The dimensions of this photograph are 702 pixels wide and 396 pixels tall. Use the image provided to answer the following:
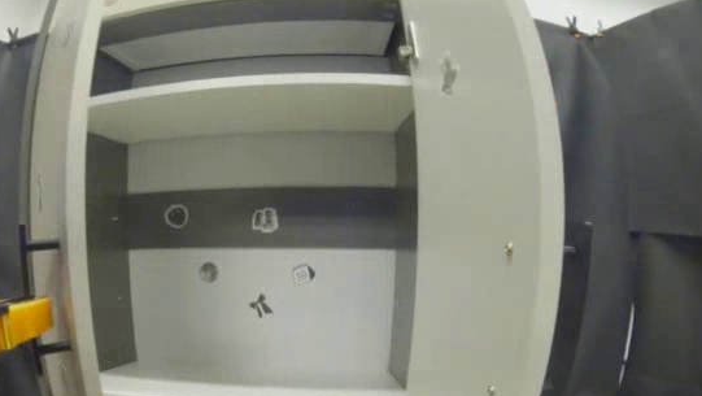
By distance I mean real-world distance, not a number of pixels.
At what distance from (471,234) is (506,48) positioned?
0.505 feet

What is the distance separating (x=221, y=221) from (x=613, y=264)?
101.0 centimetres

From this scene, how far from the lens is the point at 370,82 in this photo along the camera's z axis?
0.474 m

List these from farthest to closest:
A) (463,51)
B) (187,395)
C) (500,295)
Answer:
1. (187,395)
2. (463,51)
3. (500,295)

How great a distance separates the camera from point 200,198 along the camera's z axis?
2.493 ft

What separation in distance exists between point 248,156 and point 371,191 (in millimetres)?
240

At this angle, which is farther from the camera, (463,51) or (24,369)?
(24,369)

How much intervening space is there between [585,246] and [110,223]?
0.725m

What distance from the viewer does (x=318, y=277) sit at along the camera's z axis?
2.506 ft

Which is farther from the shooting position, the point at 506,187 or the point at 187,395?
the point at 187,395

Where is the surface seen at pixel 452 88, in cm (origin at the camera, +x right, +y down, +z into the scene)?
(8.9, -11.0, 34.4)

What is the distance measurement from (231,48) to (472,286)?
2.035ft

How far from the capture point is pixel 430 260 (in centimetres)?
42.3

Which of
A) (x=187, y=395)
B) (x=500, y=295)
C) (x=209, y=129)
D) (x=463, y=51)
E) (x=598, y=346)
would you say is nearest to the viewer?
(x=500, y=295)

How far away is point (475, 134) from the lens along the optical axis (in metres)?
0.296

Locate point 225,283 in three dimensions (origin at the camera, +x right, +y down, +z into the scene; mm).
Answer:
(-240, 182, 752)

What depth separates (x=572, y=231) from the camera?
231mm

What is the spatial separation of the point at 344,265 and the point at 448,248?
427mm

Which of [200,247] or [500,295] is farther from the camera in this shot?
[200,247]

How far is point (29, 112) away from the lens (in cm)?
41.6

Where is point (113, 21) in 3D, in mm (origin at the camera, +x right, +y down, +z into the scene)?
(-301, -311, 475)

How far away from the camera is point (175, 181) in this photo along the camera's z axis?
0.759 meters

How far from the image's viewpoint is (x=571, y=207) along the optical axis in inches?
39.87
